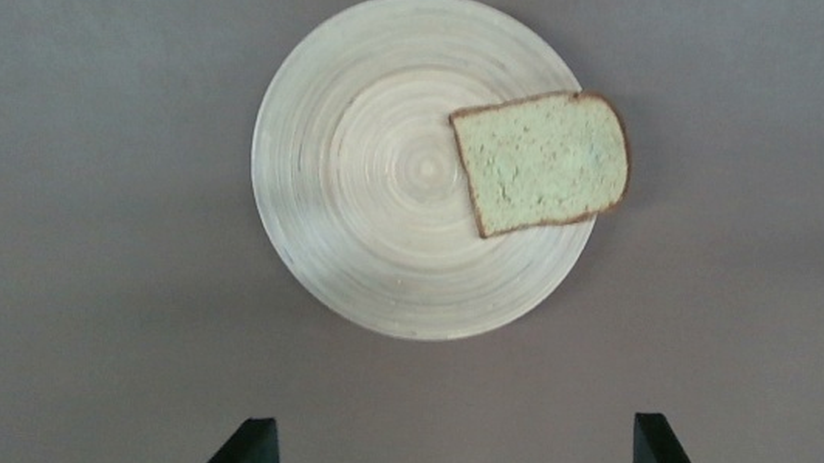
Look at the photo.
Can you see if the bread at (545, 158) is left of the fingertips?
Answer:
no
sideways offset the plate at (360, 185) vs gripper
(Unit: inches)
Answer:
4.5 inches left
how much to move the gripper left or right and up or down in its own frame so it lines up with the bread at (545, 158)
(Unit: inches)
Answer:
2.0 inches right and 2.6 inches up
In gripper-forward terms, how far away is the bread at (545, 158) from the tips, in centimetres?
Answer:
34.5 centimetres
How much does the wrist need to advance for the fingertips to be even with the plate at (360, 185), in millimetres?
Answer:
386 millimetres
